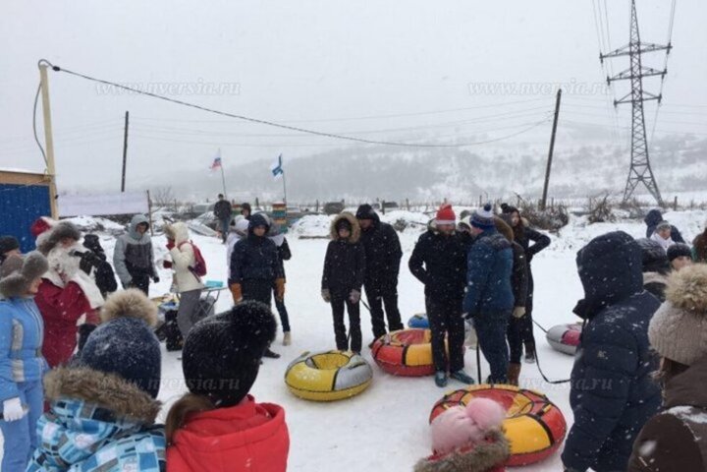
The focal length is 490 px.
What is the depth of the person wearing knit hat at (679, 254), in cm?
443.4
